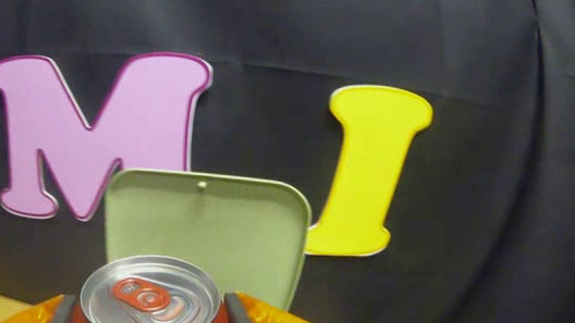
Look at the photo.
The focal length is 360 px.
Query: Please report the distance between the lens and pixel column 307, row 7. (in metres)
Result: 0.426
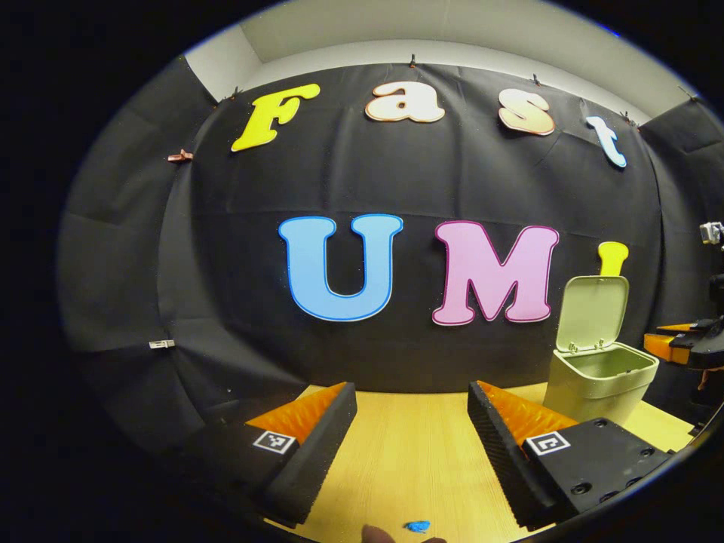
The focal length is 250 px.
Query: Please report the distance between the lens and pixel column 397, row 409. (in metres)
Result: 0.620
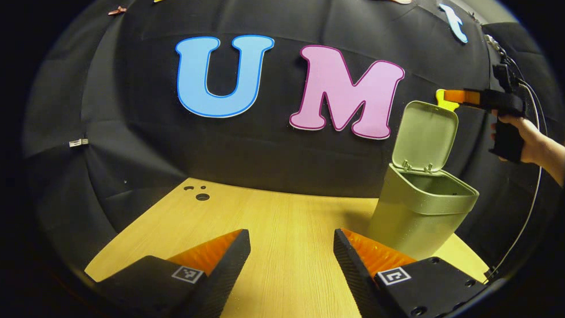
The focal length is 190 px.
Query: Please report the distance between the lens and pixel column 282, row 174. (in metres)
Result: 0.660
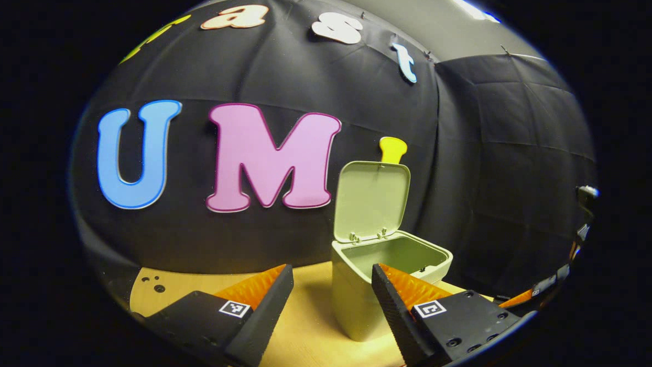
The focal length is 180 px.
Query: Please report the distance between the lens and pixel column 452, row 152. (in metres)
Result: 0.759
